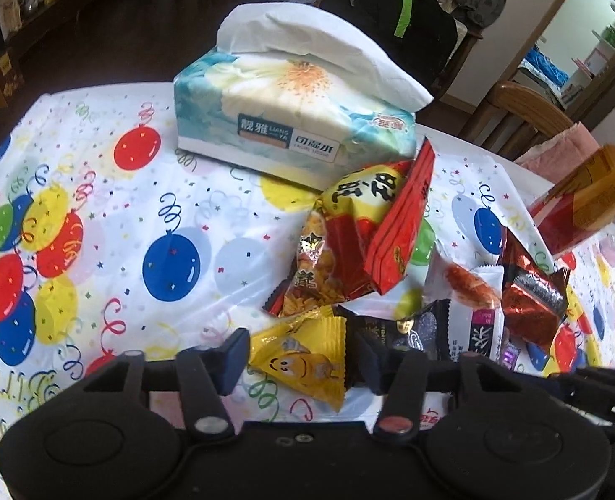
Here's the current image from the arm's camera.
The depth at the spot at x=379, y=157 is 18.4 centimetres.
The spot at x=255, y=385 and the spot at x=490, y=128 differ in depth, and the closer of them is the spot at x=255, y=385.
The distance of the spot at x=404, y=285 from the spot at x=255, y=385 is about 12.3 centimetres.
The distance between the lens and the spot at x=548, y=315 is 18.4 centimetres.
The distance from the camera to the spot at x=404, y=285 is 21.6 centimetres.
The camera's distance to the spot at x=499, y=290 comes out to 17.8 centimetres.
